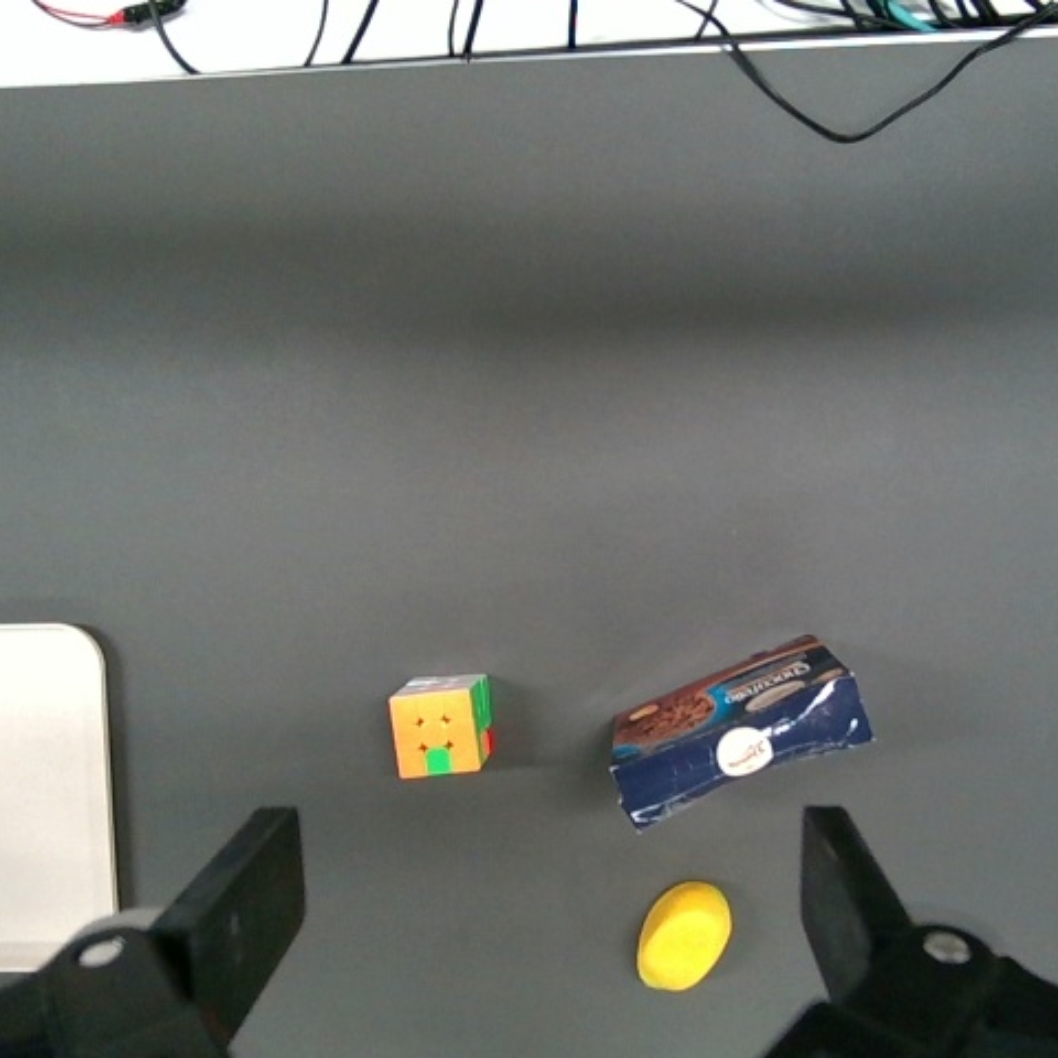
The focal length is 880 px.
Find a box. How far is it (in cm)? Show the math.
Location: (779, 706)
Edge pixels: (614, 775), (854, 681)
Size in the image = sqrt((854 - 614)**2 + (775 - 681)**2) = 258 px
Actual size ~ 15.6 cm
Depth = focal length * actual size / size in the image = 880 * 15.6 / 258 = 53.2 cm
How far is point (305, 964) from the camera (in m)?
0.674
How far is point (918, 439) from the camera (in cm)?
61.3
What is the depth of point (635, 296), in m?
0.611
